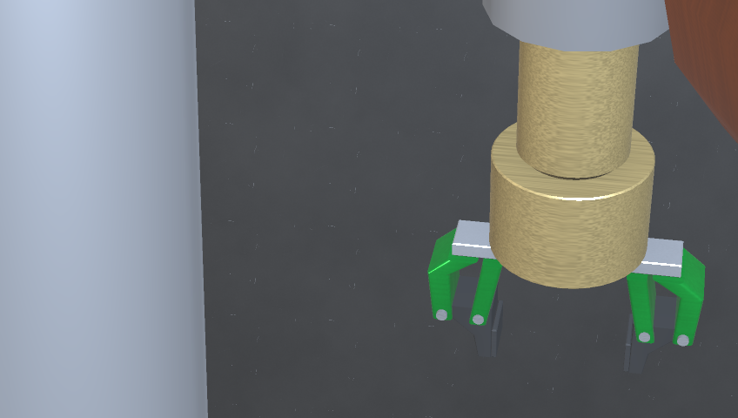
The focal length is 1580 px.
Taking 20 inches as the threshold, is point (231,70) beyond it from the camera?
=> Yes
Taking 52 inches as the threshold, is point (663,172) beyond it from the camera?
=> No
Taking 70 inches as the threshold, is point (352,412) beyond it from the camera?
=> No
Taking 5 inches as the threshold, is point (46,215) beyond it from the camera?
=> Yes
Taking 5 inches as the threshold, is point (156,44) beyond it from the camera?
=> Yes
